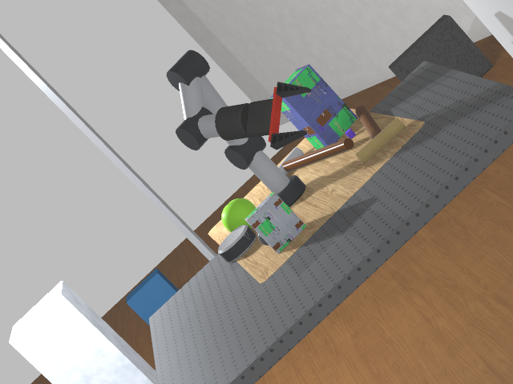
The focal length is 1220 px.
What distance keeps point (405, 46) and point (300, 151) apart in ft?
11.56

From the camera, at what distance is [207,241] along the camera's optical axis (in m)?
6.72

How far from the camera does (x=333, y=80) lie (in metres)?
6.89

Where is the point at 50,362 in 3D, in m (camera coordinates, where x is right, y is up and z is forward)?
(-0.631, -0.525, 3.741)

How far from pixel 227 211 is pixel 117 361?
1.27 metres

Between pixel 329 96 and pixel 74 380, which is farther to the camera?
pixel 74 380

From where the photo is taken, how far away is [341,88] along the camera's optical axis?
6.90m

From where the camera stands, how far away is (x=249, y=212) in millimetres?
2640

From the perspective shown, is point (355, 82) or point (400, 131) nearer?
point (400, 131)

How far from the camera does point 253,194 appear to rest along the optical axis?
9.515ft

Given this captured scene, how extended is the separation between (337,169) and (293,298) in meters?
0.50

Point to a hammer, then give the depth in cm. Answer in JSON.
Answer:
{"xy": [314, 156], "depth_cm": 267.3}

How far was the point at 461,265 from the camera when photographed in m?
3.94

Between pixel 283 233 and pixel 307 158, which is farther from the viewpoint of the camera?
pixel 307 158

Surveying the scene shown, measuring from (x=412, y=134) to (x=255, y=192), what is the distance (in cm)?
65.8

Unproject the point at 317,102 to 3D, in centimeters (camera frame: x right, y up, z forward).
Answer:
(13.4, 20.0, 270.1)

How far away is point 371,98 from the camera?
21.270ft

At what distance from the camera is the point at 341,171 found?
8.201 ft
